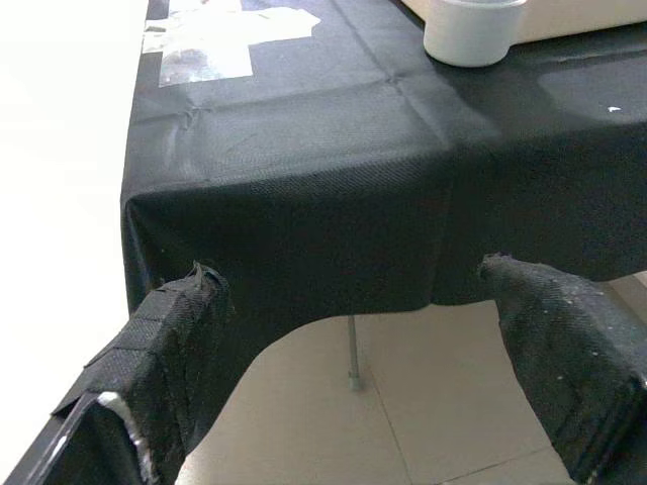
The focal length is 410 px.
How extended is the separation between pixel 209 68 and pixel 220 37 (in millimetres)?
71

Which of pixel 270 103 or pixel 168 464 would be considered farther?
pixel 270 103

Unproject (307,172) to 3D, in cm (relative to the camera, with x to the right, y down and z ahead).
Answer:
(-1.5, -5.1, 28.4)

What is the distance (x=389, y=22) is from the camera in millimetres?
455

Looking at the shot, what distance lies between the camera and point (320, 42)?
42.9cm

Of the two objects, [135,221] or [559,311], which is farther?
[135,221]

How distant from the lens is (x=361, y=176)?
288 millimetres

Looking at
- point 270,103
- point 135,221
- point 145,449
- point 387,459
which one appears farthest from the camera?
point 387,459

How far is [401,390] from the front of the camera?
2.810ft

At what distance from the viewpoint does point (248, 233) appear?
298 mm

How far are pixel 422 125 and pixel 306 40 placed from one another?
19.8 cm

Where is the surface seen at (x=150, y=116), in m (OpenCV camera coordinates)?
(-0.151, -0.111, 0.348)

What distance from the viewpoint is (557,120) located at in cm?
31.0

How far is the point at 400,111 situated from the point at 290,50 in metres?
0.162

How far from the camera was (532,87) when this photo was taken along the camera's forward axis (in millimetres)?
344

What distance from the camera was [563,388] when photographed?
0.074 m

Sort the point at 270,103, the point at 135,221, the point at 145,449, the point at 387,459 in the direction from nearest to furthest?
the point at 145,449 → the point at 135,221 → the point at 270,103 → the point at 387,459

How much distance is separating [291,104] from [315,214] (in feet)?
0.363

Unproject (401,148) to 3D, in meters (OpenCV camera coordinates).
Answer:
(0.052, -0.071, 0.296)

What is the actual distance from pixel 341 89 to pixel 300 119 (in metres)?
0.057

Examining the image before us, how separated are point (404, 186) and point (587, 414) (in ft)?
0.775

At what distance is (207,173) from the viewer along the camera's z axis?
0.286 m
